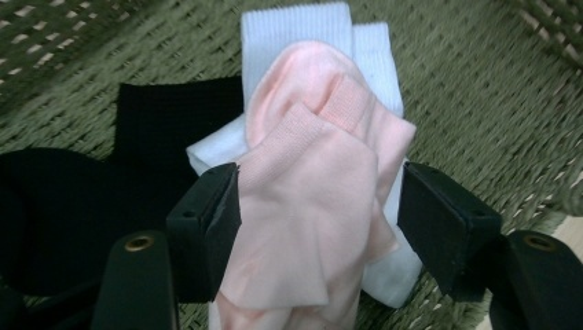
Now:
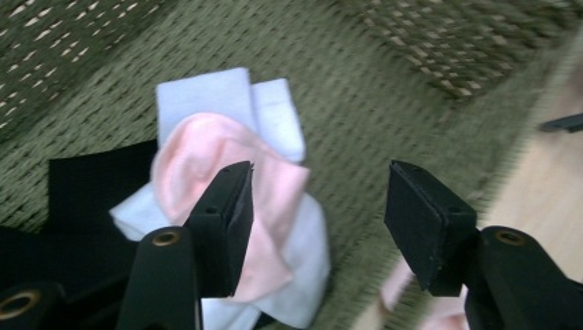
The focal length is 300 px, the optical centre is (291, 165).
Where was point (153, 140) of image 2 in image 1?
[233, 77]
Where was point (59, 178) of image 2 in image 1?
[129, 106]
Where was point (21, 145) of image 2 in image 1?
[86, 66]
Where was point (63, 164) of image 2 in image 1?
[135, 91]
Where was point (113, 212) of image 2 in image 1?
[191, 150]
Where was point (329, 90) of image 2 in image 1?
[431, 44]
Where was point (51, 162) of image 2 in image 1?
[122, 87]
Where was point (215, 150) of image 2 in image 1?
[325, 85]
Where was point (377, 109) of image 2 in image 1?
[483, 72]
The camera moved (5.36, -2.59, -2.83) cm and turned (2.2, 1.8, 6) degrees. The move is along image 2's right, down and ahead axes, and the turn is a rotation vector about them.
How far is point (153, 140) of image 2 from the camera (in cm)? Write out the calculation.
Same point in image 1: (233, 77)
Lens distortion: small
Corrected for the turn = (233, 77) rotated by (-2.2, -1.8, -6) degrees = (216, 96)
Disparity in x = 216 − 153 = 63 px
Pixels from centre = 216 − 291 = -75 px
Depth = (focal length × move right − pixels from centre × move ahead) ÷ disparity = (300 × 5.36 − (-75) × (-2.83)) ÷ 63 = (1608 − 212.25) ÷ 63 = 1395.75 ÷ 63 = 22.2 cm
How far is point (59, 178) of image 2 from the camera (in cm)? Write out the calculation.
Same point in image 1: (129, 106)
Lens distortion: small
Corrected for the turn = (129, 106) rotated by (-2.2, -1.8, -6) degrees = (113, 135)
Disparity in x = 113 − 59 = 54 px
Pixels from centre = 113 − 291 = -178 px
Depth = (focal length × move right − pixels from centre × move ahead) ÷ disparity = (300 × 5.36 − (-178) × (-2.83)) ÷ 54 = (1608 − 503.74) ÷ 54 = 1104.26 ÷ 54 = 20.4 cm
